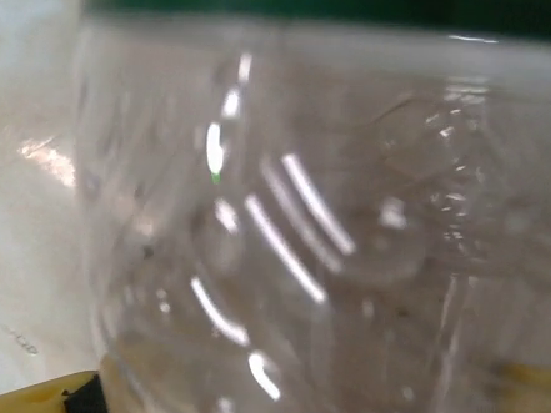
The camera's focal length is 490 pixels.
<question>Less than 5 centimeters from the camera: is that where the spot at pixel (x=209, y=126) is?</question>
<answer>No</answer>
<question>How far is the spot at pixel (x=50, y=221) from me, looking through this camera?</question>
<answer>10.0 centimeters</answer>
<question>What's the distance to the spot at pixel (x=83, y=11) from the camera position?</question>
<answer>8.9 centimeters</answer>
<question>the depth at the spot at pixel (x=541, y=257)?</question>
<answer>8.2 centimeters</answer>
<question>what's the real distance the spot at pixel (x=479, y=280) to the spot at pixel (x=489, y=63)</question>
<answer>3.7 centimeters</answer>
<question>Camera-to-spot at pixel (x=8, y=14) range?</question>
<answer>9.1 centimeters</answer>
